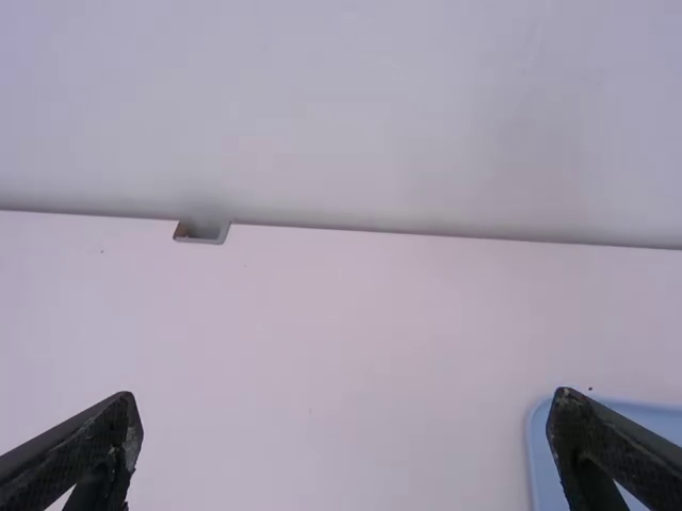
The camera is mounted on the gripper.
Out of the point at x=115, y=143 and the point at x=586, y=470, closest to the camera is the point at x=586, y=470.
Measured from the camera, the point at x=190, y=405 is 14.9 inches away.
The estimated distance from the point at x=237, y=236 to the point at x=115, y=224 is 6.2 inches.
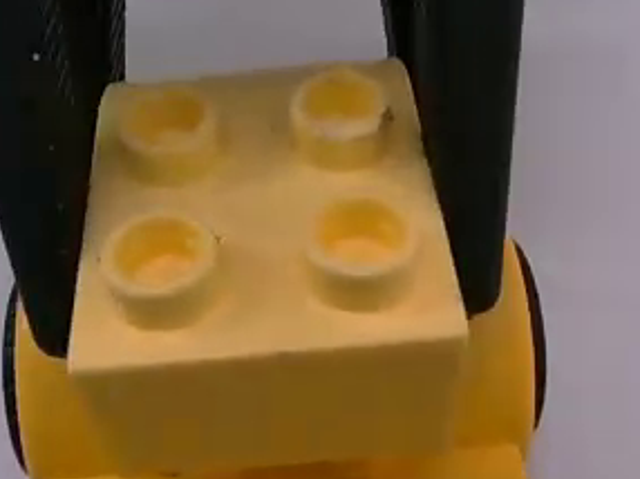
Measured from the camera, the point at x=171, y=341 is 3.0 inches away.
The estimated distance from the point at x=430, y=386 to the point at x=61, y=144 is 1.5 inches.
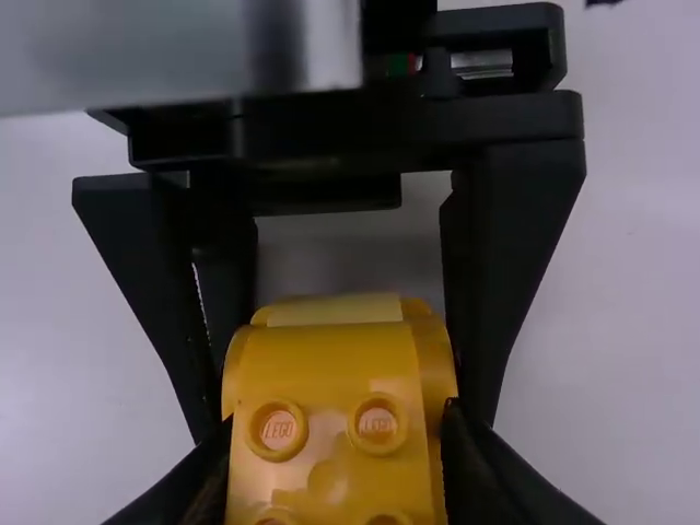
Measured from the camera, the point at x=249, y=478 is 2.7 inches away.
The estimated distance from the point at x=418, y=345 to the point at x=280, y=357 is 1.2 inches.
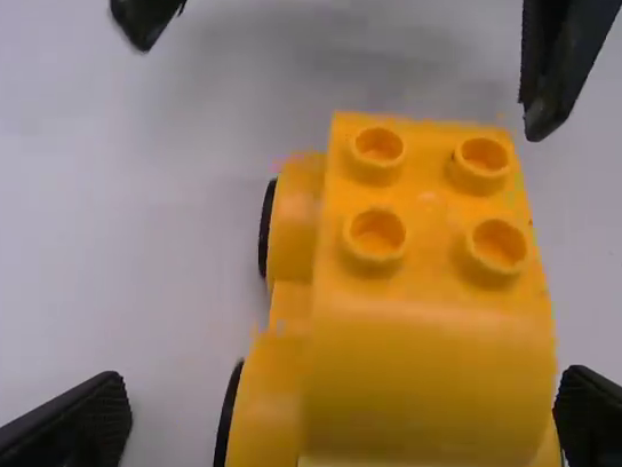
Measured from the camera, the point at x=173, y=88 is 6.6 inches away.
The estimated distance from the point at x=614, y=147 to the point at x=550, y=36 is 2.9 inches.
